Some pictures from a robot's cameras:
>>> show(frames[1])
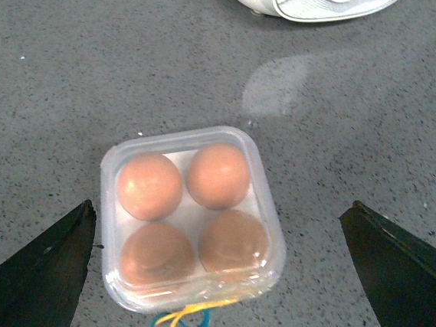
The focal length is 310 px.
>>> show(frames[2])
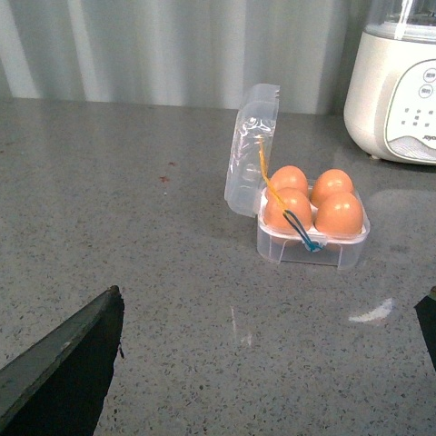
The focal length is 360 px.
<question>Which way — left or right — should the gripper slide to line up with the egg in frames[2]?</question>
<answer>Right.</answer>
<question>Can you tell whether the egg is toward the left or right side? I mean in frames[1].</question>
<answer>Left.</answer>
